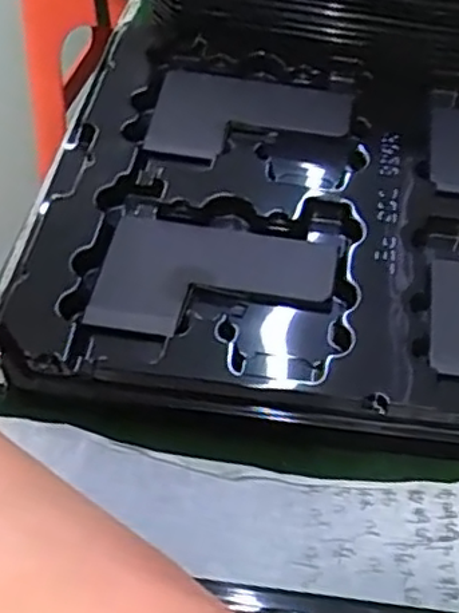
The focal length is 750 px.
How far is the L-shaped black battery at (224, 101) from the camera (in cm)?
37.2
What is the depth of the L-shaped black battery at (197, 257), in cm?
31.0
